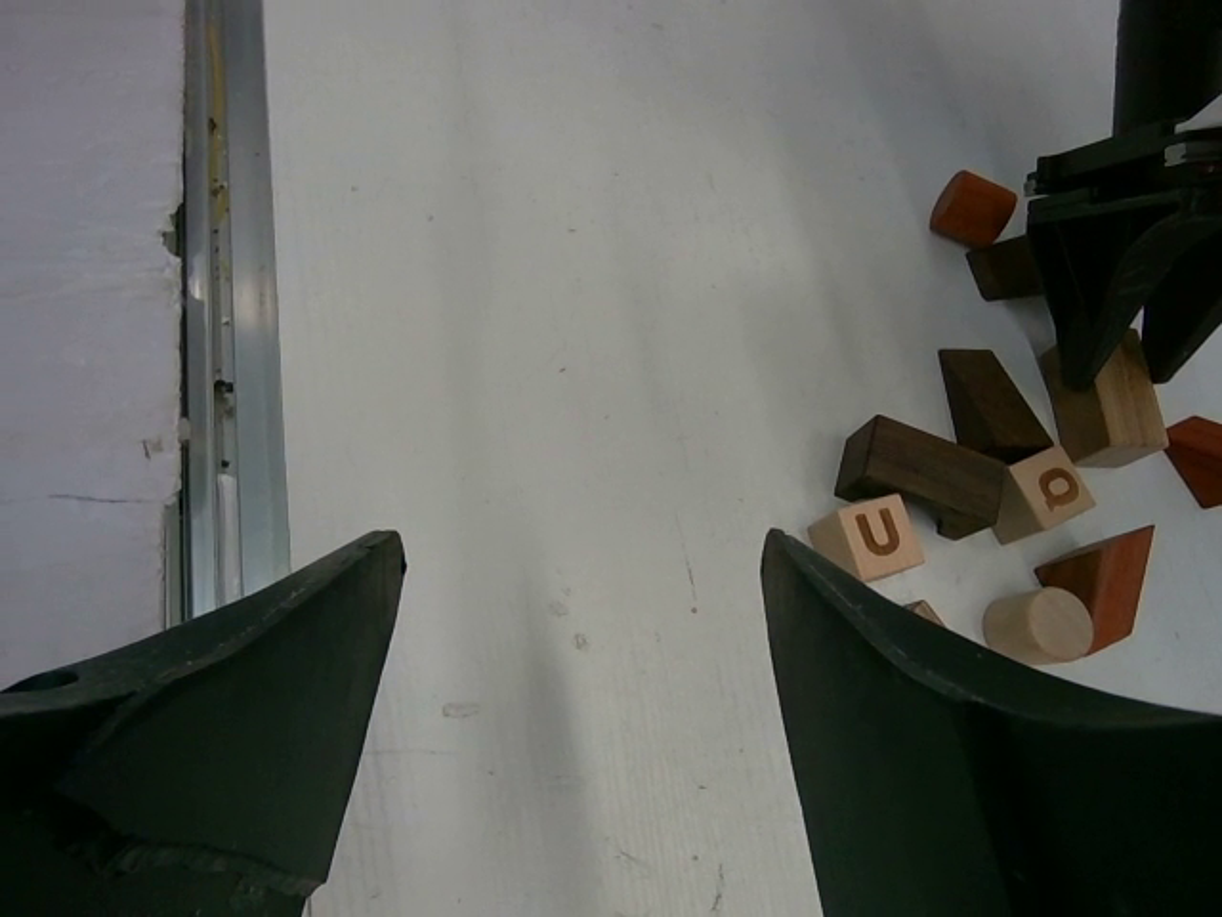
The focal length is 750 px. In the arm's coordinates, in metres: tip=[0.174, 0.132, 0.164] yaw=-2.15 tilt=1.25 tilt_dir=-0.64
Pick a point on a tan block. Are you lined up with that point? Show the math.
Tan block: at (867, 539)
Where the gripper would land, going straight down: (528, 646)
Error right in the picture ≈ 0.129 m
Error up in the picture ≈ 0.040 m
Picture right, in the arm's axes = (cos(yaw), sin(yaw)) = (cos(-2.15), sin(-2.15)) = (-0.547, -0.837)
Picture up, in the arm's axes = (-sin(yaw), cos(yaw)) = (0.837, -0.547)
Move = error right × picture right + error up × picture up = 0.129 × (-0.547, -0.837) + 0.040 × (0.837, -0.547) = (-0.037, -0.130) m
Target = tip + move = (0.174, 0.132) + (-0.037, -0.130) = (0.137, 0.002) m
Length of the move = √((-0.037)² + (-0.130)²) = 0.135 m
Lined up (within 0.02 m)? 0.135 ≥ 0.02, so no
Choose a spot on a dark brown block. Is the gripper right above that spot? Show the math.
Dark brown block: at (892, 457)
Where the gripper would land, going straight down: (528, 646)
Error right in the picture ≈ 0.144 m
Error up in the picture ≈ 0.076 m
Picture right, in the arm's axes = (cos(yaw), sin(yaw)) = (cos(-2.15), sin(-2.15)) = (-0.547, -0.837)
Picture up, in the arm's axes = (-sin(yaw), cos(yaw)) = (0.837, -0.547)
Move = error right × picture right + error up × picture up = 0.144 × (-0.547, -0.837) + 0.076 × (0.837, -0.547) = (-0.015, -0.162) m
Target = tip + move = (0.174, 0.132) + (-0.015, -0.162) = (0.159, -0.030) m
Length of the move = √((-0.015)² + (-0.162)²) = 0.163 m
Lined up (within 0.02 m)? 0.163 ≥ 0.02, so no
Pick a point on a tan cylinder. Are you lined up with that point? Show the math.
Tan cylinder: at (1037, 629)
Where the gripper would land, going straight down: (528, 646)
Error right in the picture ≈ 0.197 m
Error up in the picture ≈ 0.007 m
Picture right, in the arm's axes = (cos(yaw), sin(yaw)) = (cos(-2.15), sin(-2.15)) = (-0.547, -0.837)
Picture up, in the arm's axes = (-sin(yaw), cos(yaw)) = (0.837, -0.547)
Move = error right × picture right + error up × picture up = 0.197 × (-0.547, -0.837) + 0.007 × (0.837, -0.547) = (-0.102, -0.169) m
Target = tip + move = (0.174, 0.132) + (-0.102, -0.169) = (0.072, -0.037) m
Length of the move = √((-0.102)² + (-0.169)²) = 0.197 m
Lined up (within 0.02 m)? 0.197 ≥ 0.02, so no
